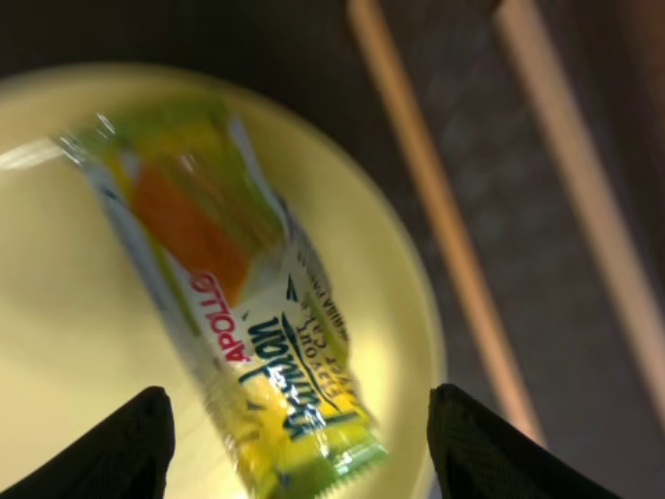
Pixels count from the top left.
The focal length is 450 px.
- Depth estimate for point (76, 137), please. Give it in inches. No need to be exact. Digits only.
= 5
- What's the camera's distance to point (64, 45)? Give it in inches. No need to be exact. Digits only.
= 5
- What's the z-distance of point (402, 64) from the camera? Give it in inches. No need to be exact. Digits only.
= 6
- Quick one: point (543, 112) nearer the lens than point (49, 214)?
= No
